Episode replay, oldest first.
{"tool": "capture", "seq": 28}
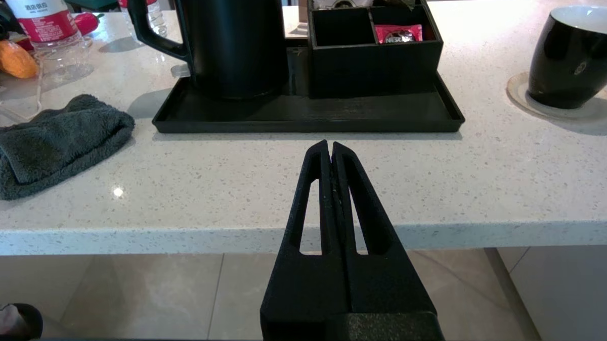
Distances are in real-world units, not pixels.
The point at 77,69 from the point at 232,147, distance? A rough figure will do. Straight line: 13 inches.
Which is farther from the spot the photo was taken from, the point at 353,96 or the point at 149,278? Farther: the point at 149,278
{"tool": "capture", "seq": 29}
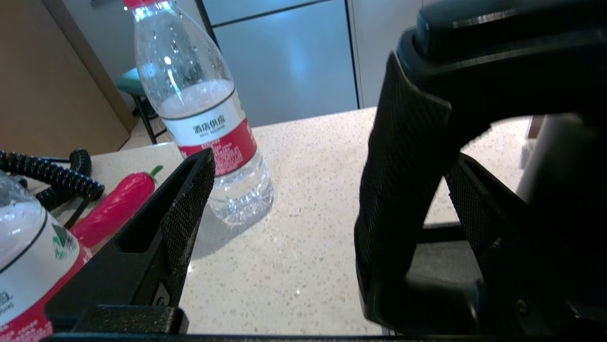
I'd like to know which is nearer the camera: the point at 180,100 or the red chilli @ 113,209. Going with the point at 180,100.
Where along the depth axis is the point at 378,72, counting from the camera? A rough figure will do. Its depth is about 63 inches.
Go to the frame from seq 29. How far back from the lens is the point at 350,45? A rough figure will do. I'd say 60 inches.
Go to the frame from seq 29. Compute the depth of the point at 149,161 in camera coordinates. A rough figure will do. Approximately 17 inches.
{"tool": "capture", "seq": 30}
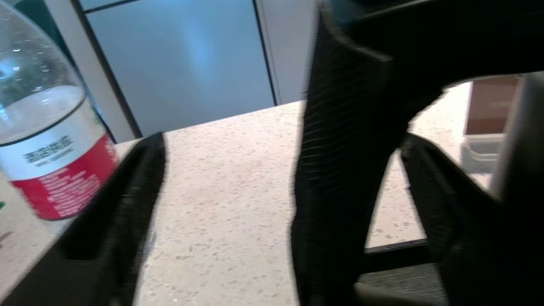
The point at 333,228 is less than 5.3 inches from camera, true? Yes
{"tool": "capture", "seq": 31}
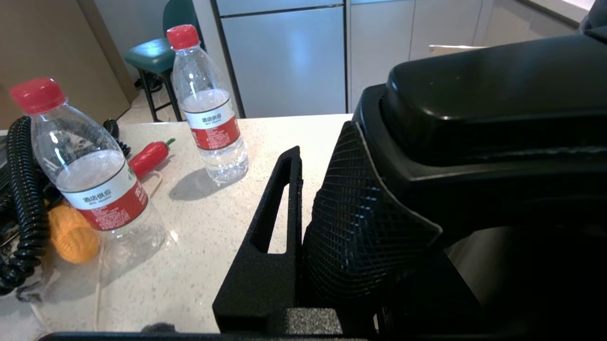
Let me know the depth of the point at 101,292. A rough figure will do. Around 13 inches.
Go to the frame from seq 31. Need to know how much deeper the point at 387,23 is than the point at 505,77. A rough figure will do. Looks like 59 inches.
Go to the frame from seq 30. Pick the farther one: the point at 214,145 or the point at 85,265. The point at 214,145 sits farther back.
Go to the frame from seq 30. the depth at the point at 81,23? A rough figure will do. It's about 57 inches away.
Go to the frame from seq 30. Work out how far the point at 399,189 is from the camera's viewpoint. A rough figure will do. I'd estimate 11 inches.
